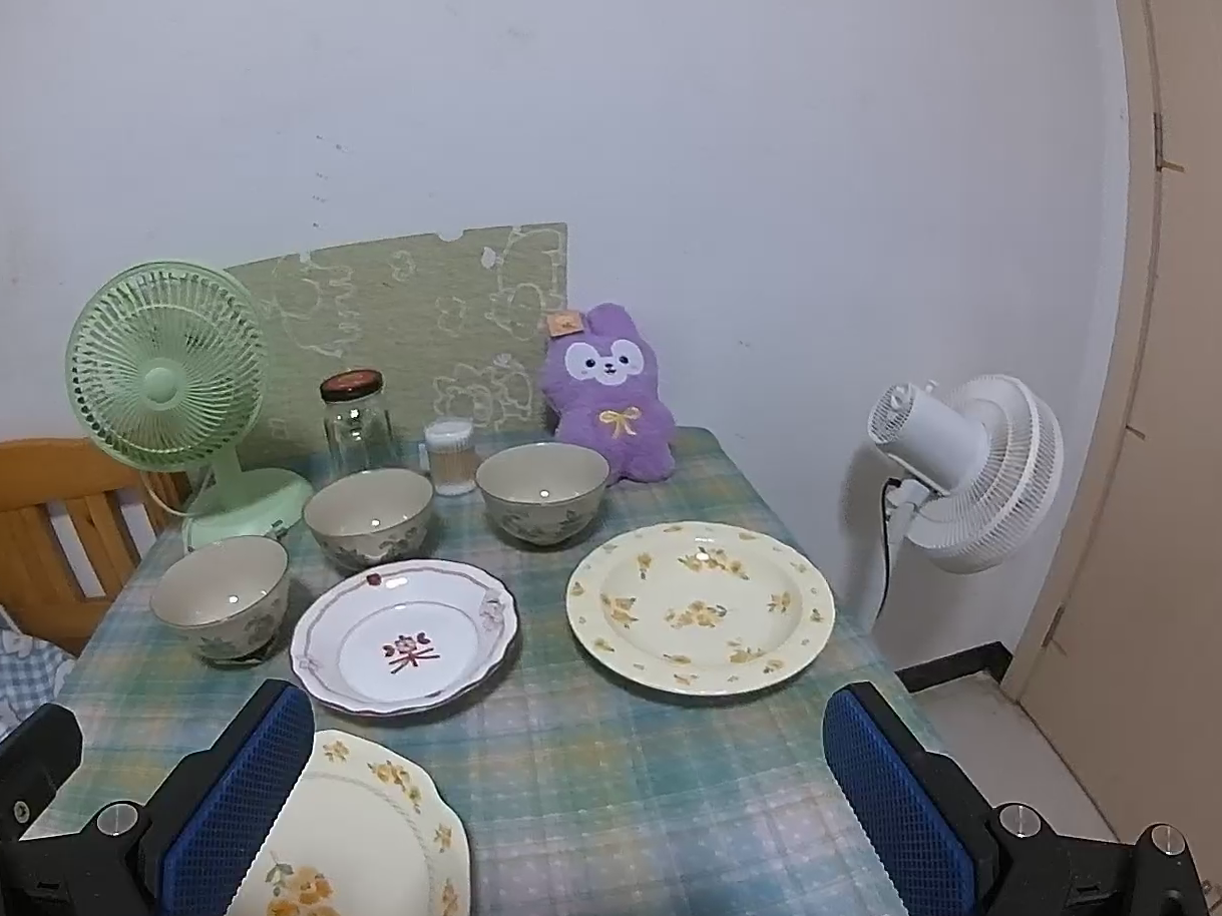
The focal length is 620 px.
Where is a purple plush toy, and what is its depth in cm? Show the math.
Position in the image: (601, 373)
Opposite edges: (558, 413), (656, 384)
Size in the image = √((656 - 558)² + (413 - 384)²) = 102 px
Real size ≈ 11.6 cm
Distance from the camera = focal length · real size / size in the image = 620 · 11.6 / 102 = 70.5 cm
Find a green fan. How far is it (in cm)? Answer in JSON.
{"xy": [167, 346], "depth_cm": 45.8}
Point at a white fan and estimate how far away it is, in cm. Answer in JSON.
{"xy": [980, 450], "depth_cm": 67.2}
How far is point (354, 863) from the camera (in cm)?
29.5
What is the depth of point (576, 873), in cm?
29.9
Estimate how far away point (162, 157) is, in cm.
54.8
